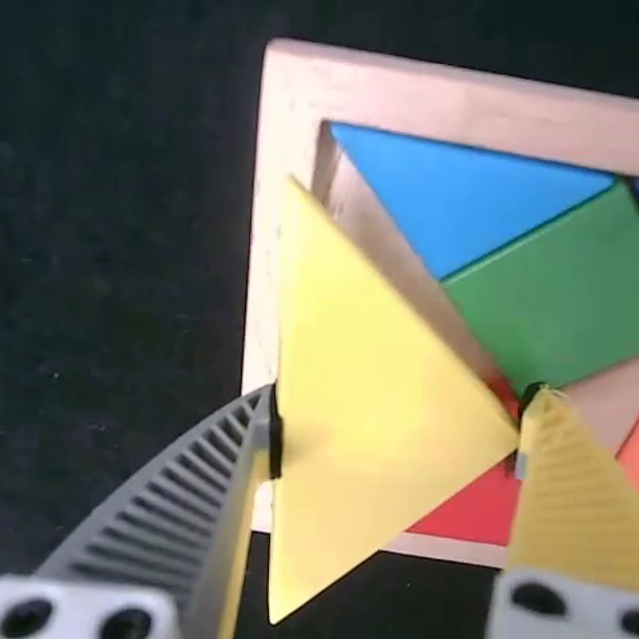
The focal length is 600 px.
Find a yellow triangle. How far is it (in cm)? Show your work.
Location: (392, 425)
Endpoints: (279, 401), (504, 409)
Span in pixels = √((504 - 279)² + (409 - 401)²) = 225 px
Physical span ≈ 4.3 cm
Depth = focal length × physical span / span in pixels = 600 × 4.3 / 225 = 11.5 cm
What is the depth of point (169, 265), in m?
0.13
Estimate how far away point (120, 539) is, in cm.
8.5
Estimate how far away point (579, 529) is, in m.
0.09
